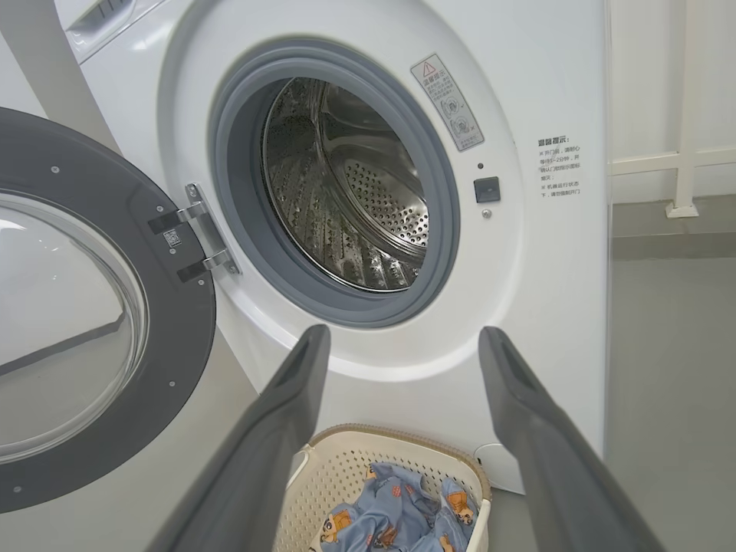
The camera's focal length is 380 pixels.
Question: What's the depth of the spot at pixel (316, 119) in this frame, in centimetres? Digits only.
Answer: 80.0

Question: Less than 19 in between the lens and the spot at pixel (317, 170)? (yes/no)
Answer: No

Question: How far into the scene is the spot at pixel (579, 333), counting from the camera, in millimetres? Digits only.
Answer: 344

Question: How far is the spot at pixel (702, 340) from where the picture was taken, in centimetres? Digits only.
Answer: 68.3

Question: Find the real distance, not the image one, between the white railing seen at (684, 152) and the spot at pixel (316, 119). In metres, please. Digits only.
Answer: 0.938

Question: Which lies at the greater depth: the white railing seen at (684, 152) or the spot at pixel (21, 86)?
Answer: spot at pixel (21, 86)

